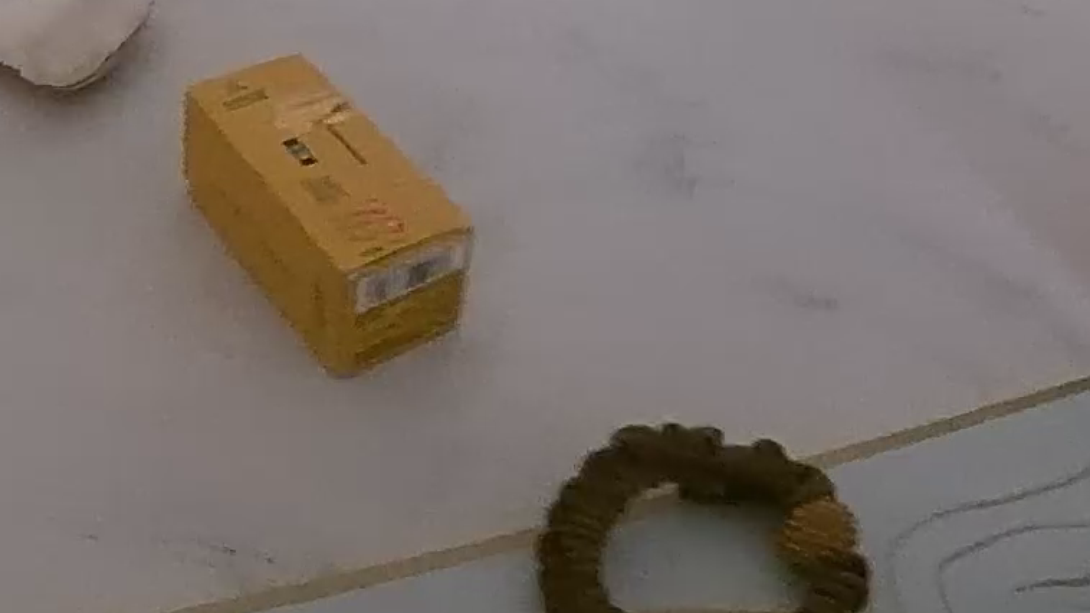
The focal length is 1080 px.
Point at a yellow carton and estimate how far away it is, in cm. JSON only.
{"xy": [354, 245], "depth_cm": 20.2}
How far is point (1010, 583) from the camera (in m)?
0.208
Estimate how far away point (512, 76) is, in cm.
30.0
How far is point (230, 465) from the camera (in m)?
0.205
